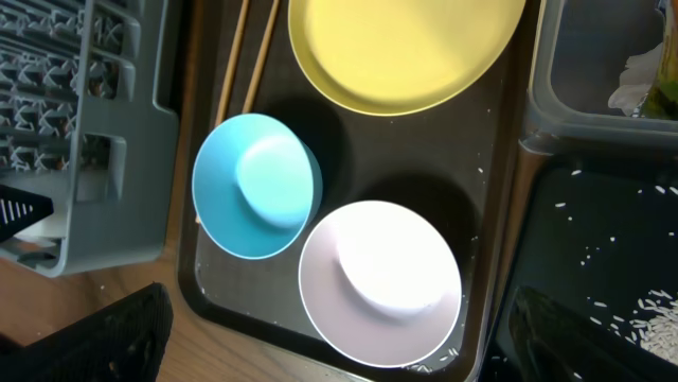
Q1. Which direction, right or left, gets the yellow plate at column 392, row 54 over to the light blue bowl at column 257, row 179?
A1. left

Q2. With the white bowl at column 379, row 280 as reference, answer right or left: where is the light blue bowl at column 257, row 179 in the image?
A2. left

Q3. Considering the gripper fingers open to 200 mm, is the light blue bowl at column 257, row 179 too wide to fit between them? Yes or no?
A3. no

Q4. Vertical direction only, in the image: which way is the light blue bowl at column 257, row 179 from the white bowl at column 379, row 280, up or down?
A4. up

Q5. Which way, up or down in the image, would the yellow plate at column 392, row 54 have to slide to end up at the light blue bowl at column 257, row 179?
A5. down

